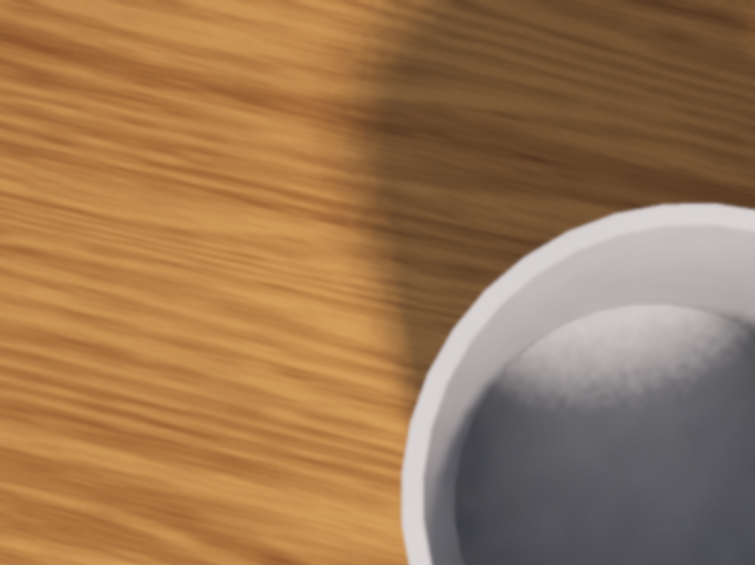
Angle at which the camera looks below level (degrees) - 80°
